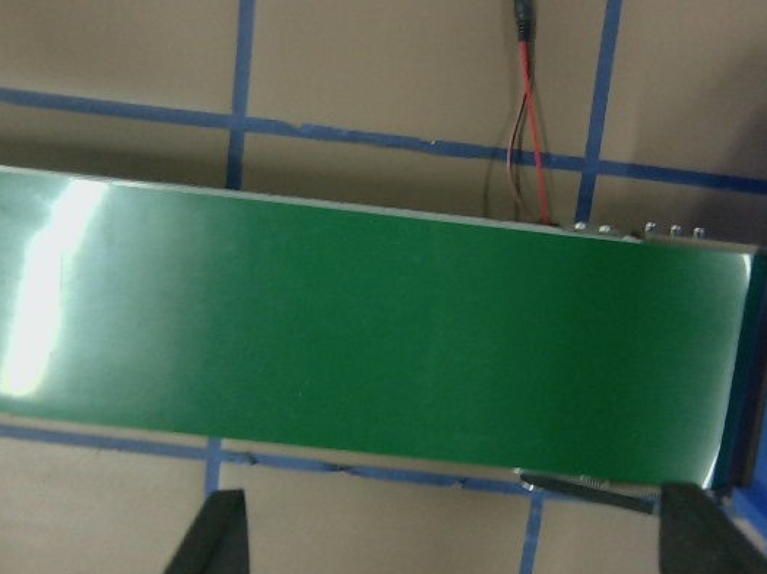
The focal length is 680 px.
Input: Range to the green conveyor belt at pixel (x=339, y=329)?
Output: Looks like 418 mm.
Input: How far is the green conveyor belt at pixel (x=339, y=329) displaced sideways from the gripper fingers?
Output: Roughly 49 mm to the left.
